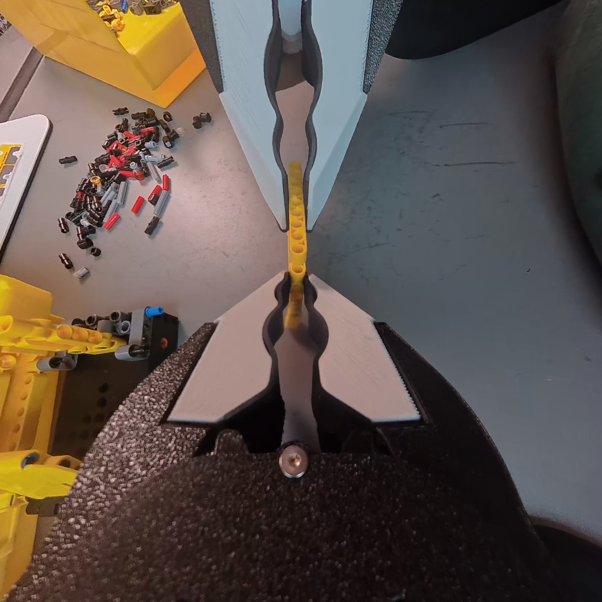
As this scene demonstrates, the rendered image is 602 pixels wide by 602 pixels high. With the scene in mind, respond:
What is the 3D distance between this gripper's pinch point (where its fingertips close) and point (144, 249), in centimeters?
14.1

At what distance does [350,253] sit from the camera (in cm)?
17.2

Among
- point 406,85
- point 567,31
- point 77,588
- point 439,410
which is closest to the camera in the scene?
point 77,588

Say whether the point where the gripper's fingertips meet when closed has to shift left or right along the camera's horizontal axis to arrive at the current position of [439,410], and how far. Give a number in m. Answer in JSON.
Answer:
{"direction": "right", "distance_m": 0.036}

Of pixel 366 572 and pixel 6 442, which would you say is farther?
pixel 6 442

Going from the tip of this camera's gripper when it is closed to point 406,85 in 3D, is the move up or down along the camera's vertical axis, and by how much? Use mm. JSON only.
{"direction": "up", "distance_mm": 165}

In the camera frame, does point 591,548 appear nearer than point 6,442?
Yes

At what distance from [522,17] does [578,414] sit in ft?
0.996

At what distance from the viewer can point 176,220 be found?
0.210 m

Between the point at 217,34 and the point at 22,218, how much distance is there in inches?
10.94

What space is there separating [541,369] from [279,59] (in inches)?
7.98

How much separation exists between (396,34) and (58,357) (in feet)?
1.127

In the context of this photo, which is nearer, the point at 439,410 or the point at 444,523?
the point at 444,523

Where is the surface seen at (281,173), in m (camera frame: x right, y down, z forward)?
(-0.009, -0.061, 0.121)

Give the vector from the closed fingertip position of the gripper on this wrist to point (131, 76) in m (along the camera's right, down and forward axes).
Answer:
(-0.157, -0.194, 0.082)

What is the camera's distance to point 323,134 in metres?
0.116

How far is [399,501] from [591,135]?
20.7 centimetres

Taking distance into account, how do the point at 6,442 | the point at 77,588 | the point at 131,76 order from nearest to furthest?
1. the point at 77,588
2. the point at 6,442
3. the point at 131,76

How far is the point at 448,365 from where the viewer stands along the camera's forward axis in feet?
0.459

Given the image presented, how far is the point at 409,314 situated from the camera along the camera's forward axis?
15.2 centimetres

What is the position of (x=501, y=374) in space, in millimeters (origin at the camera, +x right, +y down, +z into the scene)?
(106, 39, 134)

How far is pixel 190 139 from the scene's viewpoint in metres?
0.238

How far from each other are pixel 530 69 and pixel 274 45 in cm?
21.5

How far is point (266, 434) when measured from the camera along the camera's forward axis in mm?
142

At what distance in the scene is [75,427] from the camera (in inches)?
5.57

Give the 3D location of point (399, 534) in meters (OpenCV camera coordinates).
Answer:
(0.017, 0.039, 0.043)

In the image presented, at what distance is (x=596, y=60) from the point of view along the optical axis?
13.3cm
